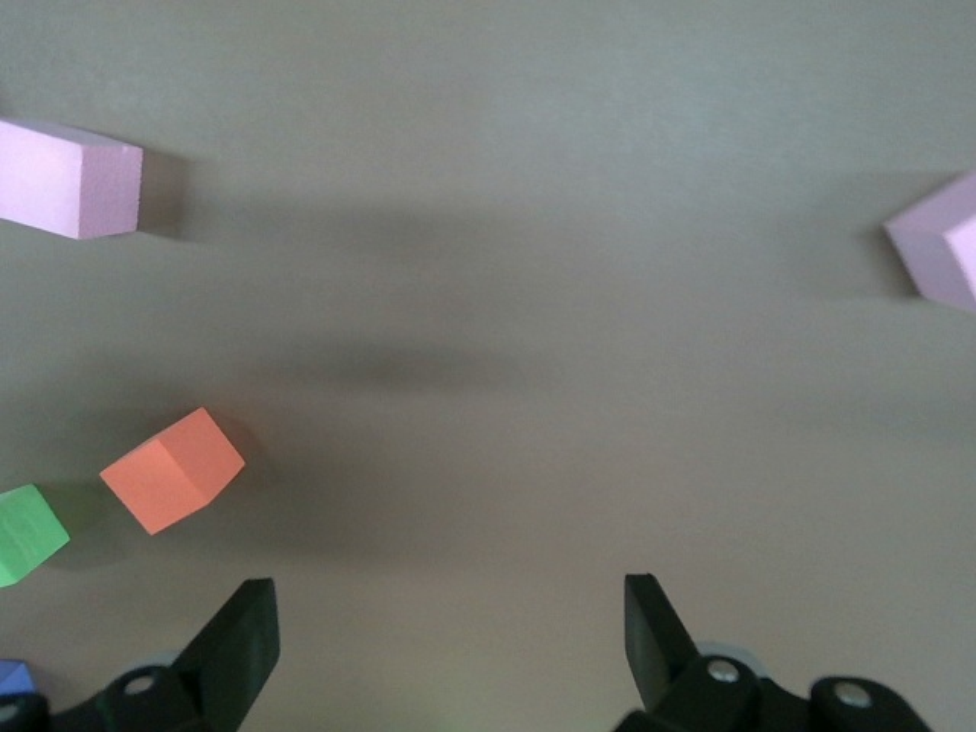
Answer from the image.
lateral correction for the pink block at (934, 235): right
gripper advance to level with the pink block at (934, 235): 19.3cm
